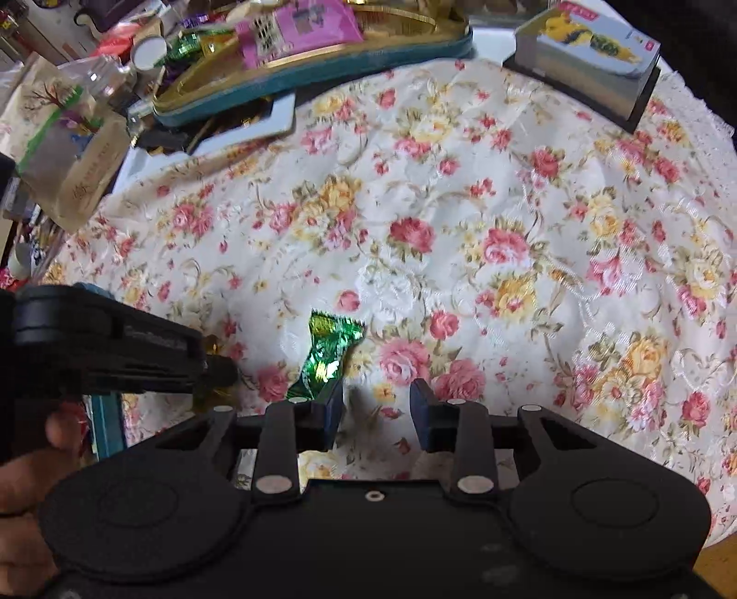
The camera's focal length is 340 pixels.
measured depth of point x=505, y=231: 19.5 cm
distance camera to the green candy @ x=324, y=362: 19.1 cm
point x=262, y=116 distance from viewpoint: 26.2 cm
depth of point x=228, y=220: 24.4 cm
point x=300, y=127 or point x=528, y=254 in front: Point x=528, y=254
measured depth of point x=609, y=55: 17.7 cm
